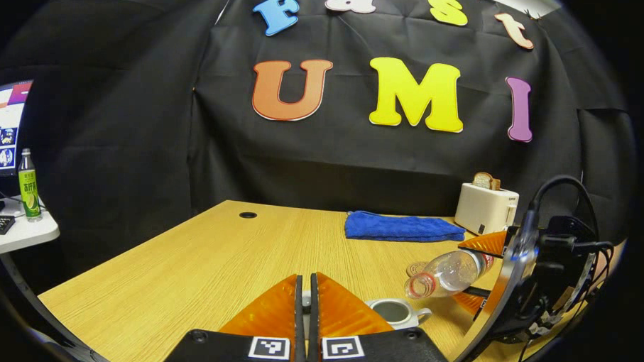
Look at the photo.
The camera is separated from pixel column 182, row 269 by 286 millimeters.
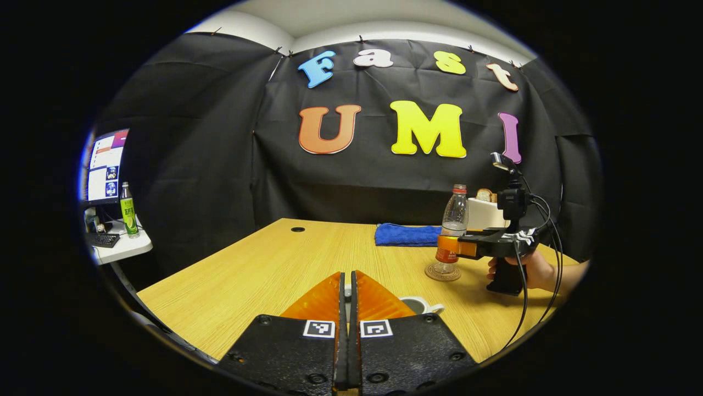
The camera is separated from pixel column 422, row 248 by 472 millimeters.
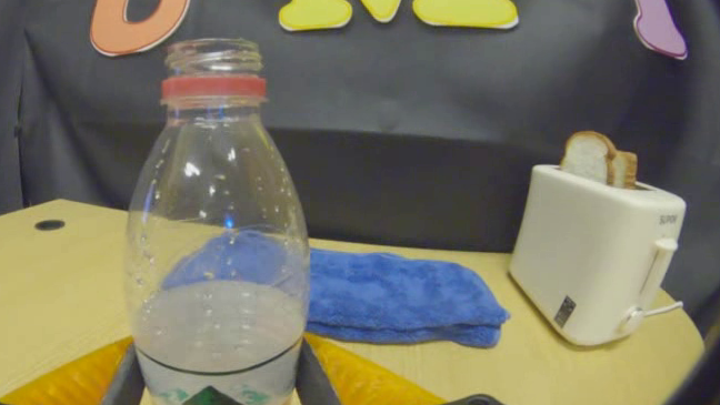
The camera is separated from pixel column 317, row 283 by 307 millimeters.
